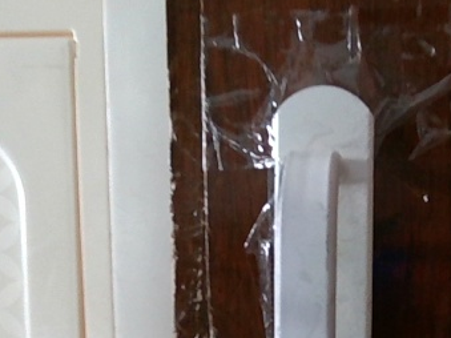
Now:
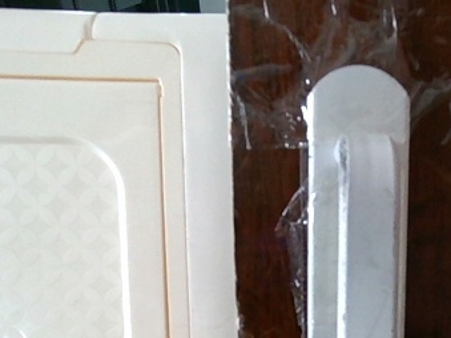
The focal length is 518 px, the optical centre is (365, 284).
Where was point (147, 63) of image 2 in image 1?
[55, 7]
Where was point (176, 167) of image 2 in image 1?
[97, 162]
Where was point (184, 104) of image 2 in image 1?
[108, 67]
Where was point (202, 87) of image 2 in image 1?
[134, 40]
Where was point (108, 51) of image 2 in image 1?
out of view
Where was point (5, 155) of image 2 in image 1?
out of view
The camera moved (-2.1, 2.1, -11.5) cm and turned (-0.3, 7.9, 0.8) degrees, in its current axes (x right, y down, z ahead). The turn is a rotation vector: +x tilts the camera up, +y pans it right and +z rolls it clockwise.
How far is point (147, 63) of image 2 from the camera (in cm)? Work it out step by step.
Same point in image 1: (55, 7)
Lens distortion: small
With the camera's turn undone = (55, 7) rotated by (0.3, -7.9, -0.8) degrees = (-57, -20)
Shift in x = -57 − 147 = -204 px
Pixels from centre = -57 − 365 = -422 px
Depth = (focal length × move right − pixels from centre × move ahead) ÷ shift = (518 × (-2.1) − (-422) × (-11.5)) ÷ (-204) = (-1087.8 − 4853) ÷ (-204) = -5940.8 ÷ (-204) = 29.1 cm
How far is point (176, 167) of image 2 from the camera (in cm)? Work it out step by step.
Same point in image 1: (97, 162)
Lens distortion: small
With the camera's turn undone = (97, 162) rotated by (0.3, -7.9, -0.8) degrees = (-4, 153)
Shift in x = -4 − 176 = -180 px
Pixels from centre = -4 − 365 = -369 px
Depth = (focal length × move right − pixels from centre × move ahead) ÷ shift = (518 × (-2.1) − (-369) × (-11.5)) ÷ (-180) = (-1087.8 − 4243.5) ÷ (-180) = -5331.3 ÷ (-180) = 29.6 cm
